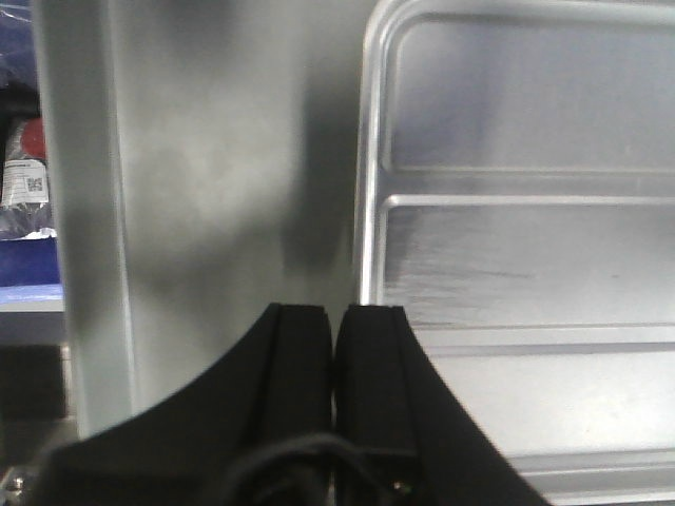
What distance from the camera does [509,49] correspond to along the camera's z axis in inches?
4.89

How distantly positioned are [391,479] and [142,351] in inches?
3.88

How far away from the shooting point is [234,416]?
7.1cm

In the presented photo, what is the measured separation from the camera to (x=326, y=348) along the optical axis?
0.098m

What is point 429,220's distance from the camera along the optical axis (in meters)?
0.132

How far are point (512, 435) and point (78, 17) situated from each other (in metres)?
0.155

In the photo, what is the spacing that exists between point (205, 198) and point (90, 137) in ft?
0.097

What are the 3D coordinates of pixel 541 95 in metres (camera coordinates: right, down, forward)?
(0.052, -0.033, 0.128)

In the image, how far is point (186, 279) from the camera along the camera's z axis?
0.449 feet

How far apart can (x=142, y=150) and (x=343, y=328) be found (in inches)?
2.57

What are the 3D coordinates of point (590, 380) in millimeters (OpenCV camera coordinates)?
(75, 42, 150)

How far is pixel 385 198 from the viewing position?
0.425 feet

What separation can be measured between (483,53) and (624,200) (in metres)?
0.055

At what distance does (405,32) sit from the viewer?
0.121 meters

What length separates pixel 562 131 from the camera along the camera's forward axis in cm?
13.0

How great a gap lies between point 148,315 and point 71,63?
2.58 inches

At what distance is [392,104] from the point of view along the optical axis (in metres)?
0.124

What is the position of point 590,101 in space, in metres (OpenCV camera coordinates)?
(0.065, -0.032, 0.130)
